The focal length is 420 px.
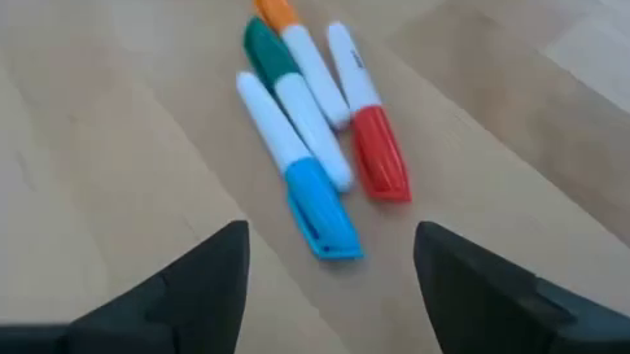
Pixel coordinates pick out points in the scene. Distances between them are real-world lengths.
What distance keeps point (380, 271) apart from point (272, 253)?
3.6 cm

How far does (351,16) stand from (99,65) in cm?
11.7

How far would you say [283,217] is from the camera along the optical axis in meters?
0.148

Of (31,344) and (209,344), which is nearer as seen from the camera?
(31,344)

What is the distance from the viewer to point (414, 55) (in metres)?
0.184

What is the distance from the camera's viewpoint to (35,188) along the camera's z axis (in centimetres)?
15.4

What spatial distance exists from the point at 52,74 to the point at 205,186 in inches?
3.75

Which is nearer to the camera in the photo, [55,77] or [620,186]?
[620,186]

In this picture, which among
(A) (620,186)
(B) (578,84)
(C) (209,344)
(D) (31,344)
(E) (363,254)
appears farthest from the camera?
(B) (578,84)

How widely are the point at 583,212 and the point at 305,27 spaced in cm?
13.4

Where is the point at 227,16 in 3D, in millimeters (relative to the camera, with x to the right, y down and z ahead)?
(-42, -76, 197)

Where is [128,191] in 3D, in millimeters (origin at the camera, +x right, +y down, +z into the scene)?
(-69, 5, 153)

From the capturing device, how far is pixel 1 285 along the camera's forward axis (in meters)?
0.136

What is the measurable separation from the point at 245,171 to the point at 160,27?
0.091m

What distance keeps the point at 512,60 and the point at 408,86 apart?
0.047 metres

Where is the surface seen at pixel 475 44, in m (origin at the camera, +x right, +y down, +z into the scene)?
(0.070, -0.058, 0.186)

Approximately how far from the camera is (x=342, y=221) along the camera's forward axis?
0.135 meters

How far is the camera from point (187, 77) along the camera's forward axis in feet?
0.589

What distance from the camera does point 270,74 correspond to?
168mm

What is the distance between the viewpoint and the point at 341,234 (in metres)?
0.133

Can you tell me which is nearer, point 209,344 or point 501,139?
point 209,344

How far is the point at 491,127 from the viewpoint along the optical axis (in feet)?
0.540

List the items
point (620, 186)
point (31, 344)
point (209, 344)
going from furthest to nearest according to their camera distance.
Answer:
1. point (620, 186)
2. point (209, 344)
3. point (31, 344)
